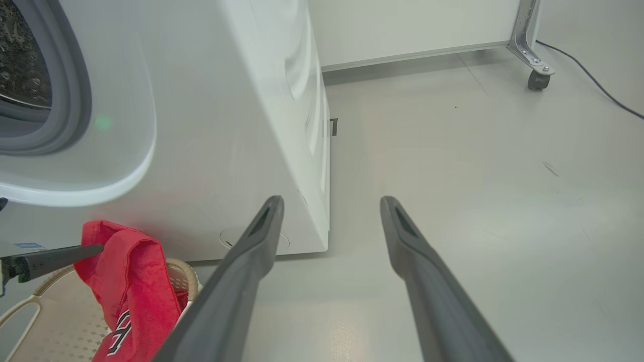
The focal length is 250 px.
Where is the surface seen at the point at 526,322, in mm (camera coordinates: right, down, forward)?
(295, 174, 336)

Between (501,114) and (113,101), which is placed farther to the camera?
(501,114)

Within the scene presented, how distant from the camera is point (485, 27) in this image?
2.320ft

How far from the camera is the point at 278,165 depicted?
0.277 m

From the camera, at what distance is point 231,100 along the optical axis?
21.7cm

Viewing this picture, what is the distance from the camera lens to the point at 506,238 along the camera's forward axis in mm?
422

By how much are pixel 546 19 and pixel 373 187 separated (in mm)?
1164

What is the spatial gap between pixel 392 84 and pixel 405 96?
0.099m

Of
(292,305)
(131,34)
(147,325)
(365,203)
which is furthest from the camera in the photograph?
(365,203)

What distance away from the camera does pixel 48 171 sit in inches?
12.39

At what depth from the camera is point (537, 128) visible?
22.69 inches

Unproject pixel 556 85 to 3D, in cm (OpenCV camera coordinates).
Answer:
(68.0, -32.9, 66.7)

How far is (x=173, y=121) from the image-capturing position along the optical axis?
0.763 feet

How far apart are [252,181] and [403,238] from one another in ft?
0.785

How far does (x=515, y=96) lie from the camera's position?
66.9 centimetres

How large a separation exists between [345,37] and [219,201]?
68.9 centimetres

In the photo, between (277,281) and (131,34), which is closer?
(131,34)

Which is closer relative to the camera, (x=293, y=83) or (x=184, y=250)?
(x=293, y=83)

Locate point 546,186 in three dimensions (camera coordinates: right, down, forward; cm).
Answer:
(45.1, -2.7, 47.1)

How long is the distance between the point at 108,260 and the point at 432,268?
0.438 metres

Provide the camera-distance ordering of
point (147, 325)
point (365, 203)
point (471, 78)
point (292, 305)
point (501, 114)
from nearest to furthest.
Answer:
point (147, 325) < point (292, 305) < point (365, 203) < point (501, 114) < point (471, 78)

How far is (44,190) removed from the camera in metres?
0.338

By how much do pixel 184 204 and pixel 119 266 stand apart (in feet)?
0.425
